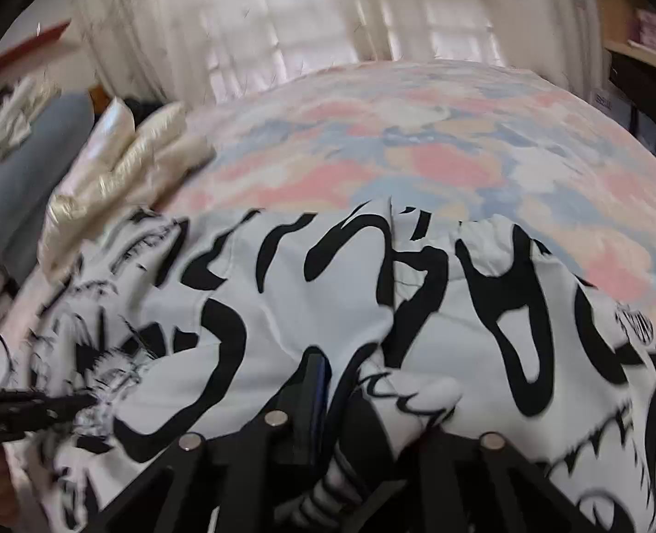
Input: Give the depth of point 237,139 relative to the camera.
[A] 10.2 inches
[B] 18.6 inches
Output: B
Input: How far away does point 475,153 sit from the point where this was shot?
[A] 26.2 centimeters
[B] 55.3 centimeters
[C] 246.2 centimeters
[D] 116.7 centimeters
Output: A
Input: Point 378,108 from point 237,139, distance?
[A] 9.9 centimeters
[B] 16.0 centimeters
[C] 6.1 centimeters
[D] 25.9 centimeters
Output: D
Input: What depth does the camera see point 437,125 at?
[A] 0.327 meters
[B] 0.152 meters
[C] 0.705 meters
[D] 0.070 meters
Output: A
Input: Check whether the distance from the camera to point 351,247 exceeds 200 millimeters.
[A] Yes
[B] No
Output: B
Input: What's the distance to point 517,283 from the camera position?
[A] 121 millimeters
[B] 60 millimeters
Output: A
